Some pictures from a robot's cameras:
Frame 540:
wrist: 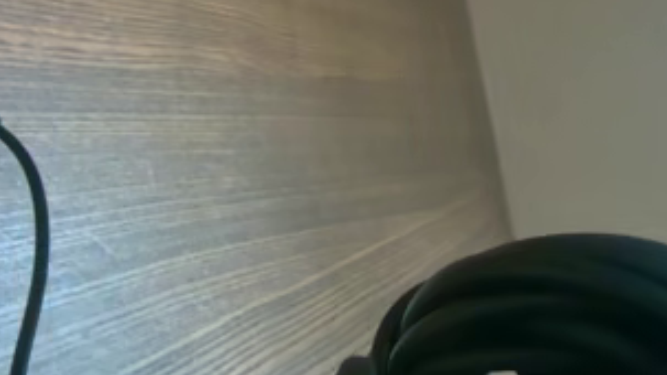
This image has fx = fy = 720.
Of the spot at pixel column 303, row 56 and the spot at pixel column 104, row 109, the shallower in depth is the spot at pixel column 104, row 109.
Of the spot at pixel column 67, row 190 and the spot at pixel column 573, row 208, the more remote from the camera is the spot at pixel column 573, row 208.
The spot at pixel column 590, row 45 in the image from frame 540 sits 801 millimetres from the camera.
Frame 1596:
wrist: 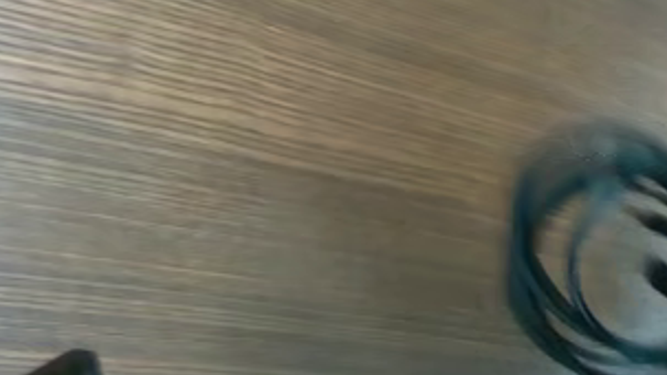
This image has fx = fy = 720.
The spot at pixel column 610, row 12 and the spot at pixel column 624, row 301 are 142 millimetres apart.
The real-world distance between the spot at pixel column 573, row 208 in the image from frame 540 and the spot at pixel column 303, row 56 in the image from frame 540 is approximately 504 millimetres.
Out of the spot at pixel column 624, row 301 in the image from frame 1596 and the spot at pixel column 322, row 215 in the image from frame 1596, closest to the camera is the spot at pixel column 322, row 215 in the image from frame 1596.
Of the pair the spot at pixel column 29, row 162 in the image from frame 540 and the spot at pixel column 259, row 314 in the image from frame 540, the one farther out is the spot at pixel column 259, row 314 in the image from frame 540.
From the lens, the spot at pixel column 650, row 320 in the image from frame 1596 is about 351 millimetres away.
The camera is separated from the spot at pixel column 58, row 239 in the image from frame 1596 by 258 millimetres.
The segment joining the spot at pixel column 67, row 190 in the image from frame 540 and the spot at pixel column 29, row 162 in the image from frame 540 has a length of 18 millimetres.
